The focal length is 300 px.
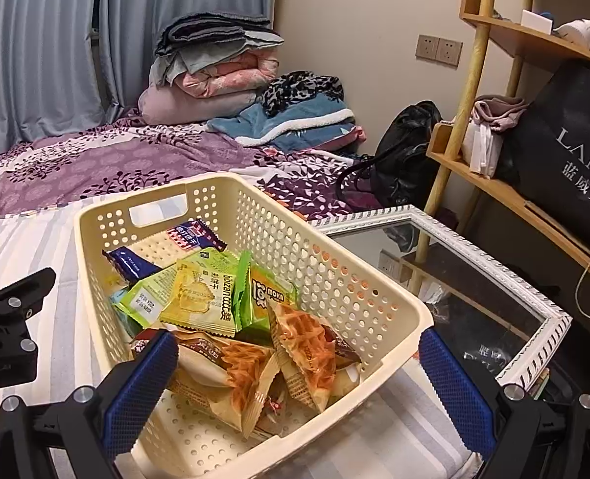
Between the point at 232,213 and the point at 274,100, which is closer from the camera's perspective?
the point at 232,213

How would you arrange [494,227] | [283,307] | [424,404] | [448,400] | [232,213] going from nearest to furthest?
[448,400]
[283,307]
[424,404]
[232,213]
[494,227]

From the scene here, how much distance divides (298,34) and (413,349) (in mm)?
1603

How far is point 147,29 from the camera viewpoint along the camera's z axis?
113.3 cm

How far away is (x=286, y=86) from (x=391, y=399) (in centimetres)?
116.2

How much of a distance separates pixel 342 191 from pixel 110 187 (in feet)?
2.129

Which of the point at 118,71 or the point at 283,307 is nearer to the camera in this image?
the point at 283,307

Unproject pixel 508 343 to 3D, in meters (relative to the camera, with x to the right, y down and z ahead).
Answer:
(0.277, 0.134, 0.302)

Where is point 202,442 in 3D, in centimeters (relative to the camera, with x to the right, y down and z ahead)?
(-6.9, 15.1, 18.0)

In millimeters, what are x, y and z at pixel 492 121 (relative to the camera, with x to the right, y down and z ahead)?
(377, -228, 455)

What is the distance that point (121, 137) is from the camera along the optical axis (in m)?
1.057

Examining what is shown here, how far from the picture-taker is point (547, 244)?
56.9cm

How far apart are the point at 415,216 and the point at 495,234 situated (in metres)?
0.345

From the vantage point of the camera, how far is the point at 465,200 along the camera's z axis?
79.8cm

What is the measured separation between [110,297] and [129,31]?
4.877 ft

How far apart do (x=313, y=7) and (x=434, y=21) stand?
727 millimetres

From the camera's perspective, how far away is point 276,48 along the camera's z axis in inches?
45.73

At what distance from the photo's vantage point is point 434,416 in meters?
0.209

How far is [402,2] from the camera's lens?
76.4cm

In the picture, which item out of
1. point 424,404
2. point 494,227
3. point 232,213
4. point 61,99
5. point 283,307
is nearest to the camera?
point 283,307

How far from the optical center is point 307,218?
683mm

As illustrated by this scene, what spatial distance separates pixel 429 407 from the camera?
0.712 ft

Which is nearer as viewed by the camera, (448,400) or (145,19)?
(448,400)
